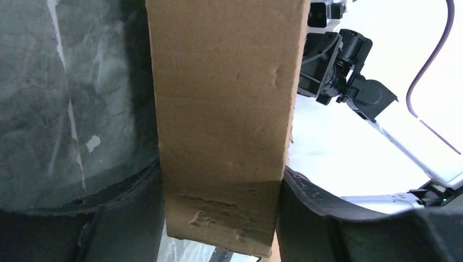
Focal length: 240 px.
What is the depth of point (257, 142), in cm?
10.3
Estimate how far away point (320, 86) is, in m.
0.366
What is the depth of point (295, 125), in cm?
73.2
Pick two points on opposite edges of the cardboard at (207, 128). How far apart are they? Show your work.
True span: about 6.0 cm
Edge pixels: (158, 128), (290, 128)
Apparent span = 290 - 158 = 132 px
